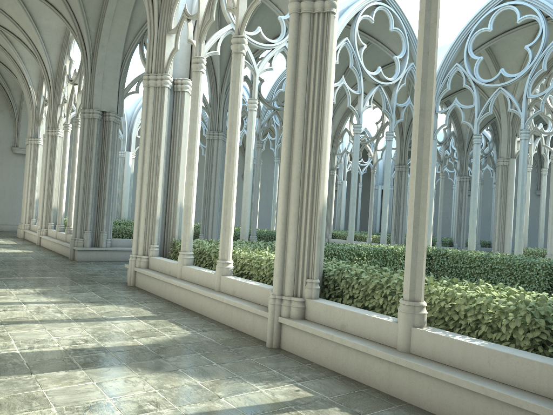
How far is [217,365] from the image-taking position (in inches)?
183

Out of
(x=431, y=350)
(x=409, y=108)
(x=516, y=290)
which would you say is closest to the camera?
(x=431, y=350)

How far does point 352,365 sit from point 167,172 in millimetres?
6068

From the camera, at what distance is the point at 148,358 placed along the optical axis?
472 centimetres

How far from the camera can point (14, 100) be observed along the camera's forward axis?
22.7 m

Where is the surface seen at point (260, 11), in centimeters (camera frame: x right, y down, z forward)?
(-49, -581, 1422)

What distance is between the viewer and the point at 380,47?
1470 cm

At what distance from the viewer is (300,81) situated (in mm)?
5454

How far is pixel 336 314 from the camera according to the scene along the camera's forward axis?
493 cm

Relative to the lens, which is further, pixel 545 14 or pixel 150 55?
pixel 545 14

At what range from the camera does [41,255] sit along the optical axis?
13318 mm

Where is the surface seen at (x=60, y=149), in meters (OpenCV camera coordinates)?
(-7.56, -2.01, 16.73)

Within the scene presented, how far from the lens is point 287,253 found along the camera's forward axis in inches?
214

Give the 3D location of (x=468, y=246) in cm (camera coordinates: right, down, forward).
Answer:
(524, 107, 1307)

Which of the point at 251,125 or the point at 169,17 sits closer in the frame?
the point at 169,17

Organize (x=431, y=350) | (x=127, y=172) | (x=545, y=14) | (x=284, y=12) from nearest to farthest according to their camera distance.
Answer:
(x=431, y=350)
(x=284, y=12)
(x=545, y=14)
(x=127, y=172)

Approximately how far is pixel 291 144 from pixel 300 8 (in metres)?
1.56

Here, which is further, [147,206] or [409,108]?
[409,108]

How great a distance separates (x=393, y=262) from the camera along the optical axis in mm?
12006

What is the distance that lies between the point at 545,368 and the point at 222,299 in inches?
159

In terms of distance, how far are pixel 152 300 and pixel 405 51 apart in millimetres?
10051

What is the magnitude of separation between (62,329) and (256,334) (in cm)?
228

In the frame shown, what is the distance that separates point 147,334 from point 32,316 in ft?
5.57
